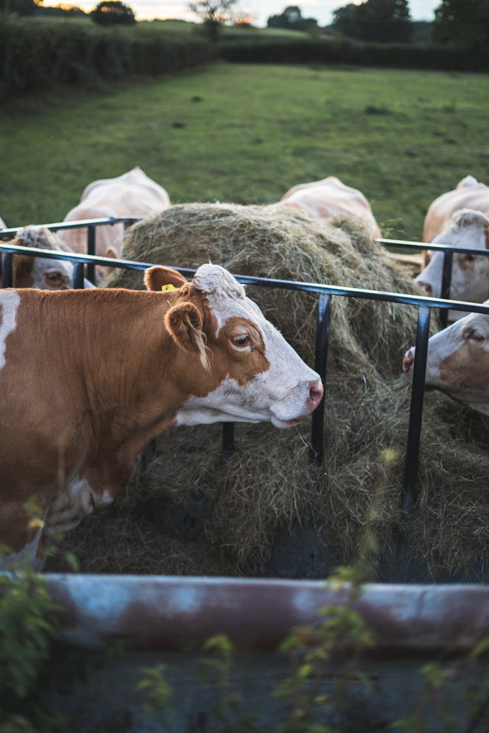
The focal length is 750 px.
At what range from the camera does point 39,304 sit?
3129 mm

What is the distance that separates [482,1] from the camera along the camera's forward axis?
4053 centimetres

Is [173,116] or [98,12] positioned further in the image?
[98,12]

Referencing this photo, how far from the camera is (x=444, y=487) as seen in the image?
12.4 ft

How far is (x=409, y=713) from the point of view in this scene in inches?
56.8

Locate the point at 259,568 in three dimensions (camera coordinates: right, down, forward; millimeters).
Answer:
(73, 1002, 3705)

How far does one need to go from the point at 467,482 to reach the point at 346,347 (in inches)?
44.6

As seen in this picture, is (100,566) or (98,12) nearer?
(100,566)

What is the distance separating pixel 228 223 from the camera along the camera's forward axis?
15.8 feet

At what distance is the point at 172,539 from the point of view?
400 centimetres

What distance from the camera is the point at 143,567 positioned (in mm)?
3830

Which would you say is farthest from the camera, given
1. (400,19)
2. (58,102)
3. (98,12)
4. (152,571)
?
(400,19)

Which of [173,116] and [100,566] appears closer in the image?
[100,566]

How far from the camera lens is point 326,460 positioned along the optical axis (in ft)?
12.8

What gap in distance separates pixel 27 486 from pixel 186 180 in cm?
1270

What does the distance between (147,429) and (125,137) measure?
16265 millimetres

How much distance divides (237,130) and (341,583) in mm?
19350

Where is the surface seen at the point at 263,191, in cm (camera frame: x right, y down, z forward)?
(35, -327, 1397)

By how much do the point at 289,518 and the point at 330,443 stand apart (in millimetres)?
496

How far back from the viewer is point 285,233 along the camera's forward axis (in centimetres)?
478

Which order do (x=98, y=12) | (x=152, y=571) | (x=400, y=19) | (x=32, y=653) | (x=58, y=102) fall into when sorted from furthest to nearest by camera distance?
(x=400, y=19), (x=98, y=12), (x=58, y=102), (x=152, y=571), (x=32, y=653)

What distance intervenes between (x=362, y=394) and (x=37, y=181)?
37.9 feet

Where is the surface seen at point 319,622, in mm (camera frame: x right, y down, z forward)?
(134, 454, 1328)
